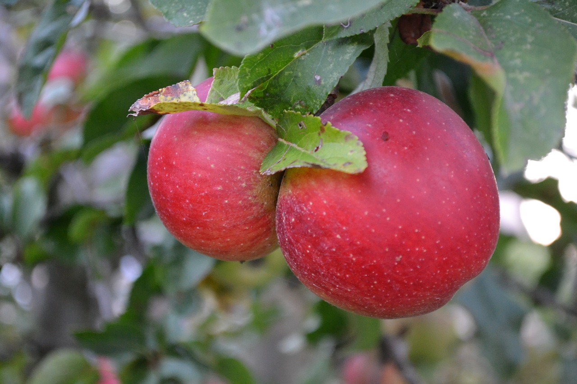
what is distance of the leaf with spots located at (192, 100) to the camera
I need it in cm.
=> 26.6 centimetres.
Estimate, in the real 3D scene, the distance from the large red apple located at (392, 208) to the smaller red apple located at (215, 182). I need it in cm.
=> 6.7 centimetres.
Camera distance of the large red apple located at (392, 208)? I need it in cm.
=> 25.1 centimetres.
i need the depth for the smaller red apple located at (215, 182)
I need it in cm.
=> 28.0 centimetres.
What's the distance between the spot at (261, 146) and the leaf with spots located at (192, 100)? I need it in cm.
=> 3.3 centimetres.
